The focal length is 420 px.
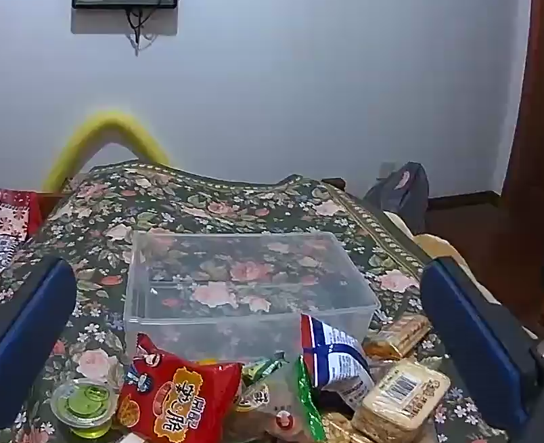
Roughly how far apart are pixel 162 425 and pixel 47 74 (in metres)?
1.47

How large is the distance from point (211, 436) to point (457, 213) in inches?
86.77

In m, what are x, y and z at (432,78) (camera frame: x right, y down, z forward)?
(0.797, -0.664, 1.836)

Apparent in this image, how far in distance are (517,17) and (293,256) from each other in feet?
7.19

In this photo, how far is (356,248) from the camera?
68.1 centimetres

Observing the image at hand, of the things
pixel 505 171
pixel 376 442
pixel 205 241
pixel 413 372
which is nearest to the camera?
pixel 376 442

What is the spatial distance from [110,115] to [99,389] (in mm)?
1368

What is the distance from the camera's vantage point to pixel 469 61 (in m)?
1.86

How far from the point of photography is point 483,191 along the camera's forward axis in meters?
2.31

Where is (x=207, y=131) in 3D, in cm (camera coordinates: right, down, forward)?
(-26.1, -36.2, 163.3)

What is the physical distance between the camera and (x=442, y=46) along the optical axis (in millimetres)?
1771

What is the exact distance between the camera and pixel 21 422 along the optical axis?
0.32 metres

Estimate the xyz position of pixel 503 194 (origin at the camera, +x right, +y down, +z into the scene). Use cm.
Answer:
(138.1, -10.1, 220.6)

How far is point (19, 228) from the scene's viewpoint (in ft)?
2.98

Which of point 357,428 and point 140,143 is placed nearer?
point 357,428

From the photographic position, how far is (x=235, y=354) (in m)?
0.40

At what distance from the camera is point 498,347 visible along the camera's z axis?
0.08 m

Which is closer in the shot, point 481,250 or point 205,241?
point 205,241

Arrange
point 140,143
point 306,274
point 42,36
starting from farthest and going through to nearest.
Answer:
1. point 140,143
2. point 42,36
3. point 306,274

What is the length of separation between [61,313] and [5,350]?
31mm

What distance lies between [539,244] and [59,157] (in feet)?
7.64

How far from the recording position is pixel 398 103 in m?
1.84

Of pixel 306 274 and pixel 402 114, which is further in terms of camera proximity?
pixel 402 114
